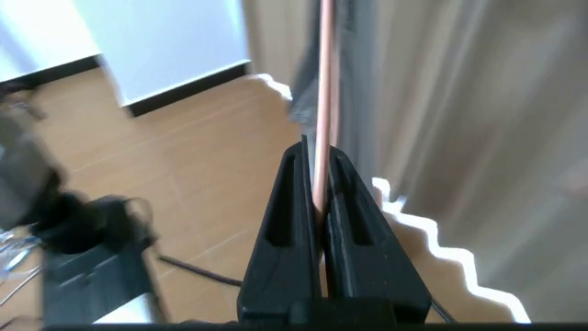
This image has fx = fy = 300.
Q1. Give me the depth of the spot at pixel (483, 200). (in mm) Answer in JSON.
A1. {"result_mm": 860}

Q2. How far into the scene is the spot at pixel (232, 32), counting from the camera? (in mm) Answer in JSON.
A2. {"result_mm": 1794}

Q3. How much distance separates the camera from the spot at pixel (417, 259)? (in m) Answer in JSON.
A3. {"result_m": 1.057}

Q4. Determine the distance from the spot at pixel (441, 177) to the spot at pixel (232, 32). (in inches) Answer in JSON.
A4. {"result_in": 57.5}

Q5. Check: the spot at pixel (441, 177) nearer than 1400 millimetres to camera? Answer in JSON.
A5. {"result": true}

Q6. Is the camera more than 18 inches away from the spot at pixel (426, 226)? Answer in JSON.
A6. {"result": true}

